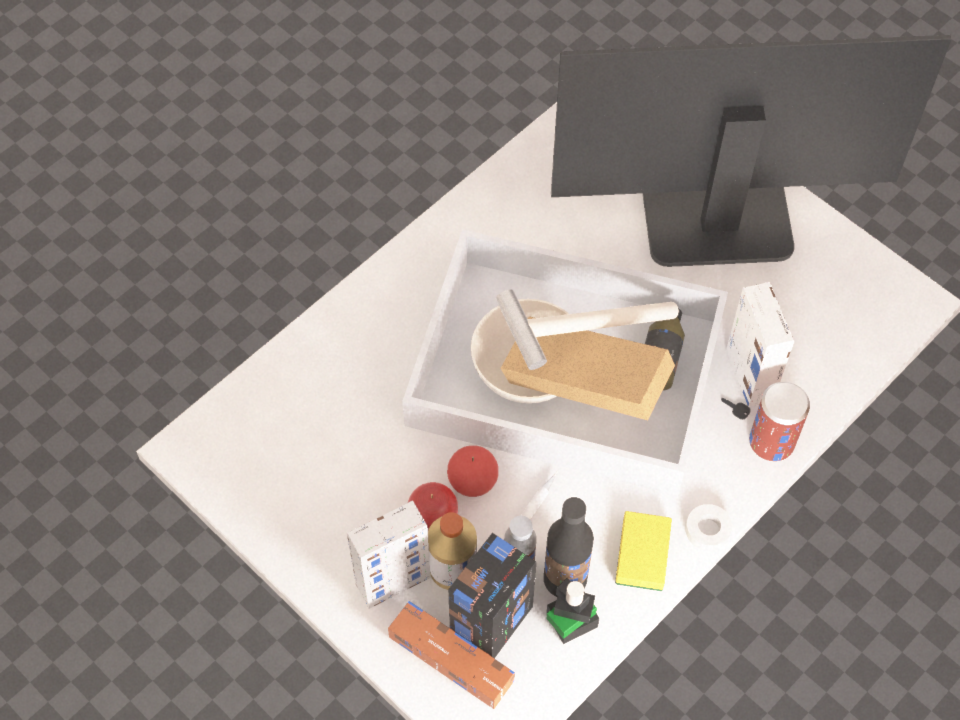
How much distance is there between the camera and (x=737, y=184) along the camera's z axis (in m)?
2.340

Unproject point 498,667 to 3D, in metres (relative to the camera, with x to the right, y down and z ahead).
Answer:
(0.024, 0.398, 2.075)

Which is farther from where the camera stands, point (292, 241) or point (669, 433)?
point (292, 241)

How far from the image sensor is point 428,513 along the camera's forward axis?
215.9 centimetres

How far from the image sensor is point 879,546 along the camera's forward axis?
10.306 ft

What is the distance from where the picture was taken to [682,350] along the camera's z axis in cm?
234.9

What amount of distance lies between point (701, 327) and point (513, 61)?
1540 millimetres

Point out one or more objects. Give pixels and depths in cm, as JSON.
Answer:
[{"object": "hammer", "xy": [571, 323], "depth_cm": 217.9}, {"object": "key", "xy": [738, 409], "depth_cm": 230.1}]

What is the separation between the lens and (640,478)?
2.224 meters

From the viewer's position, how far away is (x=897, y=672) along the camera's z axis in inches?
118.70

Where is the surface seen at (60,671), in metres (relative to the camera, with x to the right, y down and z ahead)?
(-0.789, 0.586, 3.013)

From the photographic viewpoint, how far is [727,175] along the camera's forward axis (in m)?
2.319

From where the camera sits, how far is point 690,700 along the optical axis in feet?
9.802

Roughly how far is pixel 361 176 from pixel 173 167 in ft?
1.388

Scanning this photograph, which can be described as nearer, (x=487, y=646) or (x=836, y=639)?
(x=487, y=646)

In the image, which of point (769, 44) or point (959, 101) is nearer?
point (769, 44)

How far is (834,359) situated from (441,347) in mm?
576

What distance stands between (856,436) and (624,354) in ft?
4.037
